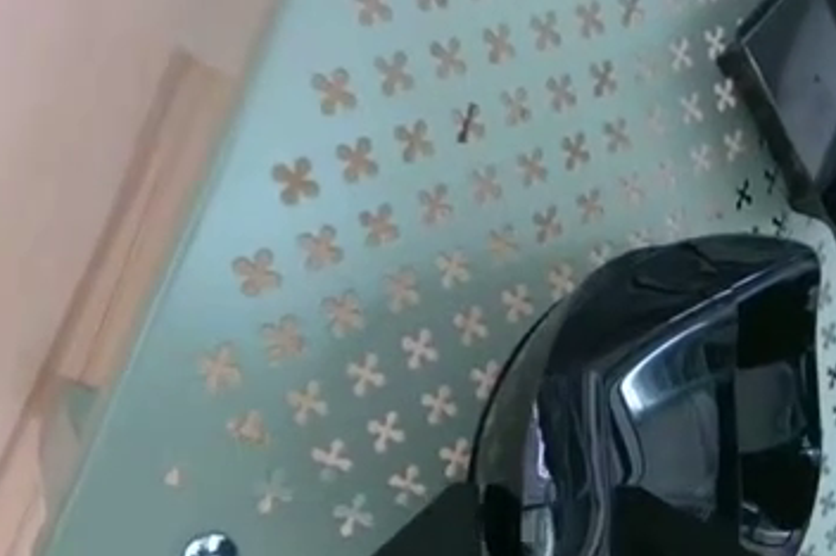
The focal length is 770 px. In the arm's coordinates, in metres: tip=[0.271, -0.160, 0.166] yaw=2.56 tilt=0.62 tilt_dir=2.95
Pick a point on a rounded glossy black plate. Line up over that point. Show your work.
Rounded glossy black plate: pixel (663, 417)
Where the gripper would land: (549, 520)
Offset right in the picture ~ 0.021 m
Offset up in the picture ~ 0.014 m
Picture right, in the arm's axes = (cos(yaw), sin(yaw)) = (cos(2.56), sin(2.56)) = (-0.836, 0.549)
Picture up, in the arm's axes = (-sin(yaw), cos(yaw)) = (-0.549, -0.836)
Move = offset right * picture right + offset up * picture up = 0.021 * (-0.836, 0.549) + 0.014 * (-0.549, -0.836) = (-0.025, 0.000) m
Target = tip + move = (0.271, -0.160) + (-0.025, 0.000) = (0.246, -0.160) m
Length of the move = sqrt((-0.025)**2 + 0.000**2) = 0.025 m
Lined up to begin with (within 0.02 m)? 0.025 >= 0.02, so no
